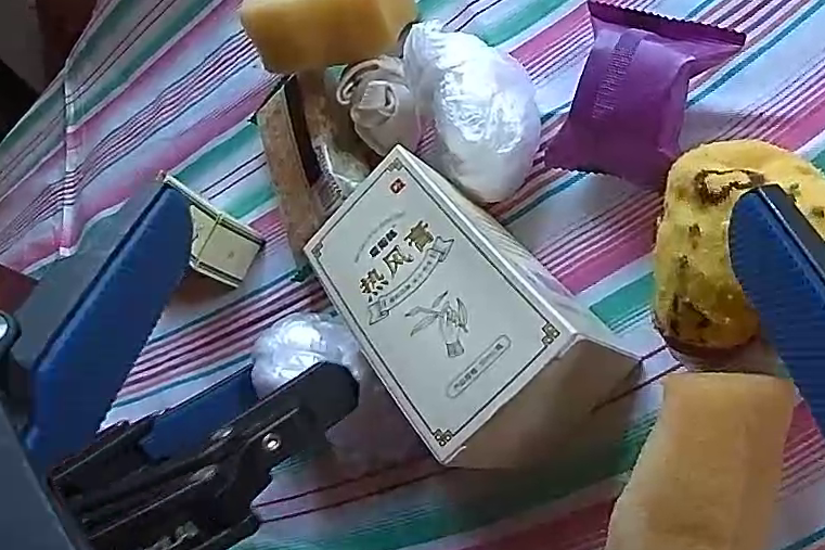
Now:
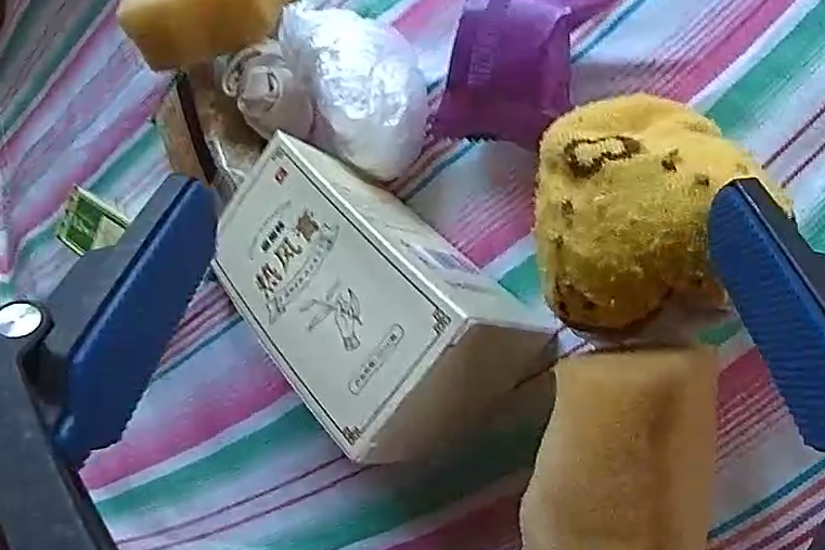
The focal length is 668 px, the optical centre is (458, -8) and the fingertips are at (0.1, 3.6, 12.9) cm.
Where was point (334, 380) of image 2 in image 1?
[432, 384]
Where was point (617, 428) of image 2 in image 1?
[723, 432]
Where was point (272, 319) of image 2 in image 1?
[373, 322]
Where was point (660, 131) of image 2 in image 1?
[779, 170]
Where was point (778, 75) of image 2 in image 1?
out of view
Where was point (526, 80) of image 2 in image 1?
[646, 119]
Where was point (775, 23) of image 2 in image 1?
out of view
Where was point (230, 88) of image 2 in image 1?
[344, 97]
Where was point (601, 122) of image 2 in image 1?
[725, 157]
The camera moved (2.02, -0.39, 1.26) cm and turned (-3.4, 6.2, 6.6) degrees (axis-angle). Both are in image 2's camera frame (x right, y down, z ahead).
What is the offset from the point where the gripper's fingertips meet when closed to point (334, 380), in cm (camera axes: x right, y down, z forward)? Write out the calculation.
In image 1: (432, 384)
Lens distortion: too large to triangulate
Depth by eye ≈ 15.3 cm
Right of the camera ≈ -3.3 cm
Down from the camera ≈ 10.2 cm
From the fingertips = (right, down, depth) − fingertips = (-3.3, 10.2, 15.3) − (0.1, 3.6, 12.9) = (-3.4, 6.6, 2.4) cm
Between the fingers? no
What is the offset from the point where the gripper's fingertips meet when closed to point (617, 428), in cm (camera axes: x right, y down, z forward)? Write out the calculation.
In image 1: (723, 432)
Lens distortion: too large to triangulate
Depth by eye ≈ 9.7 cm
Right of the camera ≈ 2.8 cm
Down from the camera ≈ 7.7 cm
From the fingertips = (right, down, depth) − fingertips = (2.8, 7.7, 9.7) − (0.1, 3.6, 12.9) = (2.7, 4.1, -3.2) cm
Between the fingers? no
